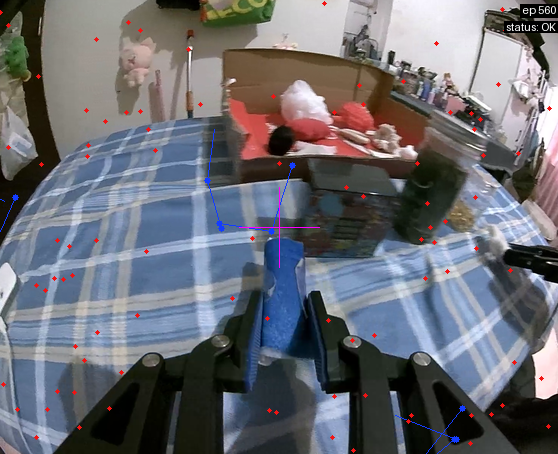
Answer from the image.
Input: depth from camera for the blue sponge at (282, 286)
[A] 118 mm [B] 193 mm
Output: A
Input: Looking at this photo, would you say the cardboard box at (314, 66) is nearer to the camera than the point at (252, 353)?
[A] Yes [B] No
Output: B
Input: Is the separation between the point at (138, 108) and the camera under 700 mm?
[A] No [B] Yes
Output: A
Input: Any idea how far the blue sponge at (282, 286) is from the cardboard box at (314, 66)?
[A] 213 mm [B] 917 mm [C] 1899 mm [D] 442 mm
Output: D
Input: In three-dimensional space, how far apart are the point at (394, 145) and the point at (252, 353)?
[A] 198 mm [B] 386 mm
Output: B
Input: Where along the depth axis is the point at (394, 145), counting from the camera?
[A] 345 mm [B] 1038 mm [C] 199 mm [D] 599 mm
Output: A
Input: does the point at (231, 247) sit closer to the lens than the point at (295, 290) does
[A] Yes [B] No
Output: B
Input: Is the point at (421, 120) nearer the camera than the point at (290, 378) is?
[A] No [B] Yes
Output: A
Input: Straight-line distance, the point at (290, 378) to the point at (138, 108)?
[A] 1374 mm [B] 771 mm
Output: A
